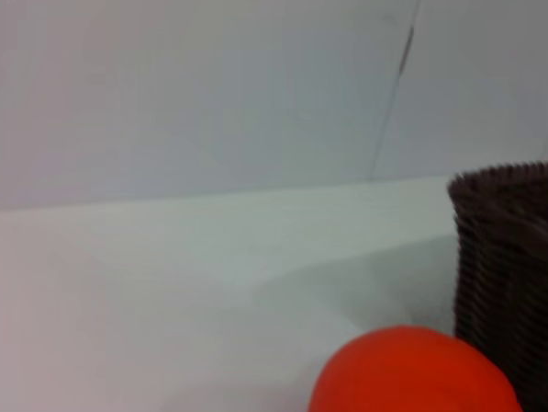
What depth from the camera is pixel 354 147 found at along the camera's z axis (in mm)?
579

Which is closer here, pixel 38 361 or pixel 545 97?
pixel 38 361

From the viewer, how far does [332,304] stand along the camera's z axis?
0.40 meters

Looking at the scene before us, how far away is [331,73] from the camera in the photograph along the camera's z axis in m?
0.51

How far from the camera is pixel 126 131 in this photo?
1.462ft

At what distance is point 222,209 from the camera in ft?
1.65

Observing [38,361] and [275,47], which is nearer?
[38,361]

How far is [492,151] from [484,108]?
78 mm

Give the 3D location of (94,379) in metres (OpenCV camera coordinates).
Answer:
(-0.096, 0.093, 0.301)

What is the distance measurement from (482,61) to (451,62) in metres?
0.05

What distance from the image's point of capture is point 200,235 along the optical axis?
0.45 m

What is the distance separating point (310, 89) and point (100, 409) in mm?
332

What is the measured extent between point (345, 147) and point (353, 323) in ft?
0.77

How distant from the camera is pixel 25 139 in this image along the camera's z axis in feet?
1.35

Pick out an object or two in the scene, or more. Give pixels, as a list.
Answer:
- orange (414, 381)

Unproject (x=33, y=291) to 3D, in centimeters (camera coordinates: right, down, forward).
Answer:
(-15.1, 5.4, 35.4)

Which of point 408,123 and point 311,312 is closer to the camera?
point 311,312

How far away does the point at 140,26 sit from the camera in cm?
40.1
